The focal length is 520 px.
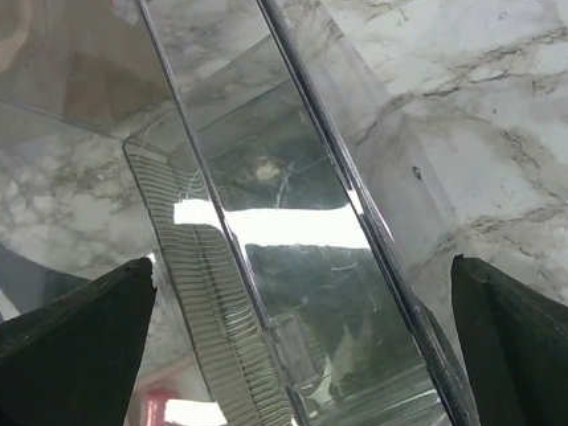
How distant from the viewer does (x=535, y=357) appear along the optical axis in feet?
0.295

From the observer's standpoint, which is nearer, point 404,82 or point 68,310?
point 68,310

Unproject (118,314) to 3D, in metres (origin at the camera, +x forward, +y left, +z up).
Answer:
(0.127, 0.039, -0.024)

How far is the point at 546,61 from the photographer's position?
0.408 meters

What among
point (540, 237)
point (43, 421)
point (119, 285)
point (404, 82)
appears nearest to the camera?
point (43, 421)

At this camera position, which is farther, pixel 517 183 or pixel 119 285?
pixel 517 183

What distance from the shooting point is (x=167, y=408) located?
51.2cm

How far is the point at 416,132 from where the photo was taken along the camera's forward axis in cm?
44.8

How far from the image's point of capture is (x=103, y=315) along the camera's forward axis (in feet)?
0.389

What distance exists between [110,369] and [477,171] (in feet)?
1.214

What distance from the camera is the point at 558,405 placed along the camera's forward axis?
82mm

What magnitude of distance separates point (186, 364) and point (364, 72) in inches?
12.94

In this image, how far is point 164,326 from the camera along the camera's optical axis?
21.05 inches

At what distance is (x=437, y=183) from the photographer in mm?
436

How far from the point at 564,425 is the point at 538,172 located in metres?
0.368

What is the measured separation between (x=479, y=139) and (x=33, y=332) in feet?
1.311

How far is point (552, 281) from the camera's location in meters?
0.392

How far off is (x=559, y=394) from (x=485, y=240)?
14.03 inches

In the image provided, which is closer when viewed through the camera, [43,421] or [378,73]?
[43,421]

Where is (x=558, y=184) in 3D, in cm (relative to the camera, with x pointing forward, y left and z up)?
(39.7, -21.9, 2.3)

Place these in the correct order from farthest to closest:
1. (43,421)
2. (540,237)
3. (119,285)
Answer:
1. (540,237)
2. (119,285)
3. (43,421)

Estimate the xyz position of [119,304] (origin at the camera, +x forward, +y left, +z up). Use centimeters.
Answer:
(12.8, 3.9, -2.2)
